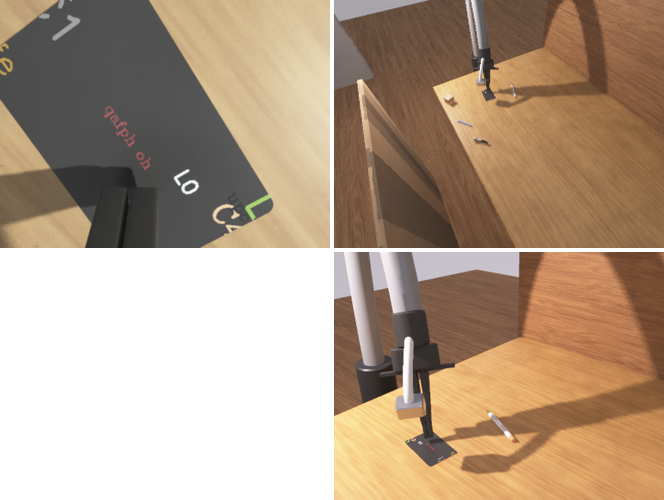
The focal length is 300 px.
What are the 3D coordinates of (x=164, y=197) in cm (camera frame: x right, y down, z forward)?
(0.0, 2.3, 9.4)

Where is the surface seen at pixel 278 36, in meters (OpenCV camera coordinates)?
(0.031, -0.024, 0.081)

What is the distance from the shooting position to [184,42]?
0.274ft

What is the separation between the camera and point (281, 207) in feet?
0.302

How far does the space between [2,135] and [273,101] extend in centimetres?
8.4

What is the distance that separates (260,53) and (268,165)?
0.033 m

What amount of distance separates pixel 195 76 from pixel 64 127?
0.141 ft

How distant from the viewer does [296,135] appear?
87 millimetres

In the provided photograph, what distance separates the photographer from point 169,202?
0.307ft

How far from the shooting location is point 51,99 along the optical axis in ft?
0.293

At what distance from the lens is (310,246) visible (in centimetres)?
9.4

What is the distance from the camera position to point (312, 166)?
0.290 ft

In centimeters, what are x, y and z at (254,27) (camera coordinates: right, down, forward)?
(2.5, -2.6, 8.1)

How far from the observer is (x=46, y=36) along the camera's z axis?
0.280 feet

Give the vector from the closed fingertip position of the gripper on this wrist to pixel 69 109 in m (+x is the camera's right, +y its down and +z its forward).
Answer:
(-0.019, -0.026, 0.005)

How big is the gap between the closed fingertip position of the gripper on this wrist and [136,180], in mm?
9

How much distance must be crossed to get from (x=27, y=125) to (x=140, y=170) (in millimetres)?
37

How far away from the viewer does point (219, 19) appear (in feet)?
0.267

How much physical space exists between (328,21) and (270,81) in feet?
0.070

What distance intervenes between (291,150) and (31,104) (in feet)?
0.260

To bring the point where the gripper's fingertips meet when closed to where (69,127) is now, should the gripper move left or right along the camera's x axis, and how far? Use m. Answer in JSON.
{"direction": "left", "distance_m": 0.019}
